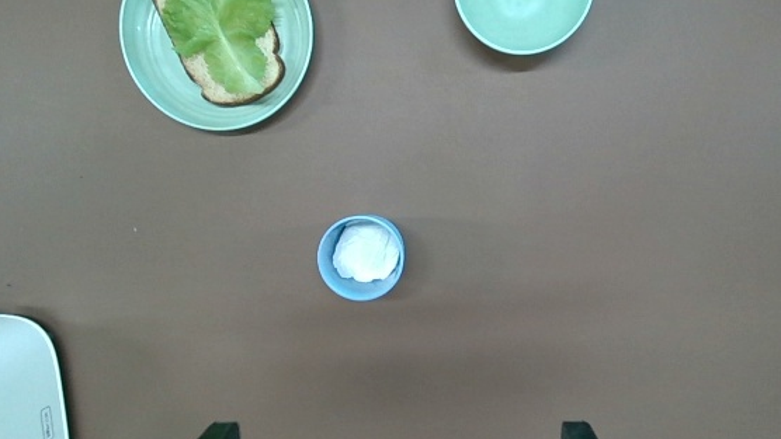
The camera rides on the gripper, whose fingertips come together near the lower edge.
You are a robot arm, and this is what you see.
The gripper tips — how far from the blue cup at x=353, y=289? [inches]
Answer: 15.5 inches
